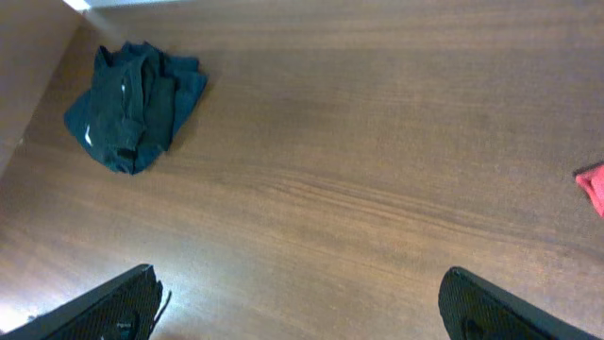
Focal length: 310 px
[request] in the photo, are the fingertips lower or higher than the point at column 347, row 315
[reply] The fingertips are higher in the photo.
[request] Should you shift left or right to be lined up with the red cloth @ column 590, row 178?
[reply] Right, that's it.
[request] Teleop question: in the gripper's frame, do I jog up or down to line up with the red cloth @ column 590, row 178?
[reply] Move down.
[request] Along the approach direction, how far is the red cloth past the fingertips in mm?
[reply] About 240 mm along the axis.
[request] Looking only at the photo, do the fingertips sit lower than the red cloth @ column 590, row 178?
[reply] Yes.
